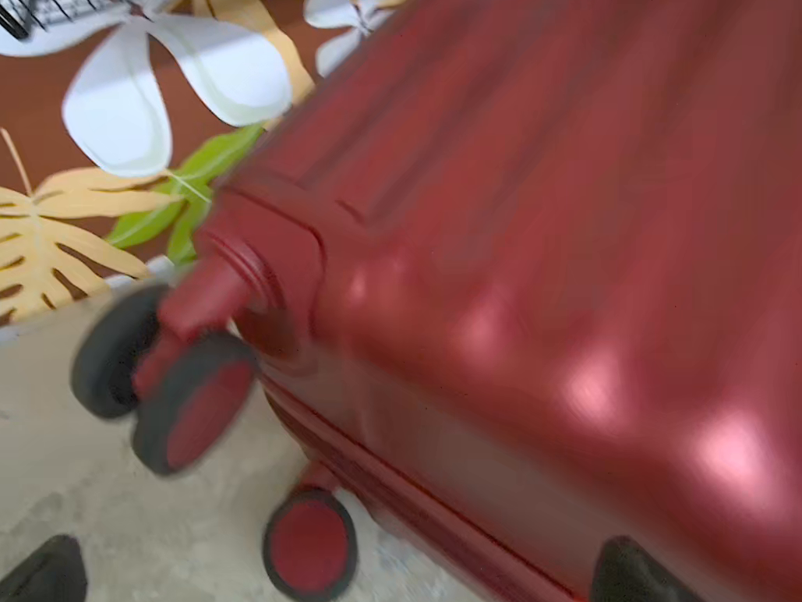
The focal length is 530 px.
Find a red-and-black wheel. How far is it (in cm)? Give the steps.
Location: (127, 328)
Endpoints: (85, 337), (143, 354)
Apparent size = sqrt((143 - 85)^2 + (354 - 337)^2) = 60 px
Physical size: about 2.0 cm
Distance = focal length * physical size / apparent size = 530 * 2.0 / 60 = 17.7 cm
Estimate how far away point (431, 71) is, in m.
0.21
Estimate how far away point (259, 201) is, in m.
0.19
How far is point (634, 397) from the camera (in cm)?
13.0
